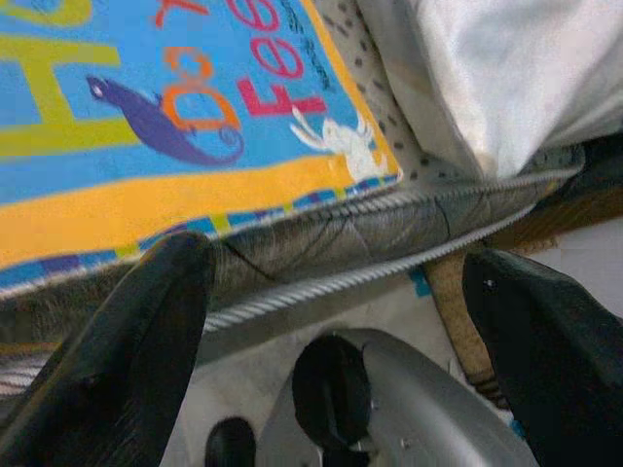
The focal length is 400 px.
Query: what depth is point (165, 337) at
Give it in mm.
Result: About 71 mm.
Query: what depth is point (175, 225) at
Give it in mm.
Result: About 133 mm.
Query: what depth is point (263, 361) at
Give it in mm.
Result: About 681 mm.
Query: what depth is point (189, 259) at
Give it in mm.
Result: About 84 mm.
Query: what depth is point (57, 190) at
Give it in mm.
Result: About 118 mm.
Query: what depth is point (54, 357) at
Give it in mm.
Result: About 60 mm.
